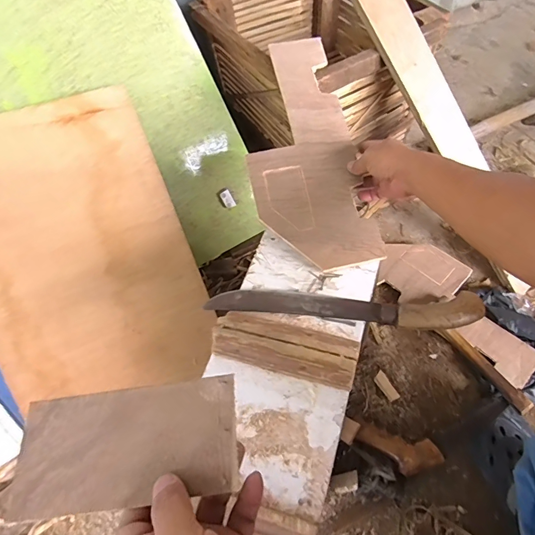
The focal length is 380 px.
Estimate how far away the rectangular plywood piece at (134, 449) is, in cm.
27.9
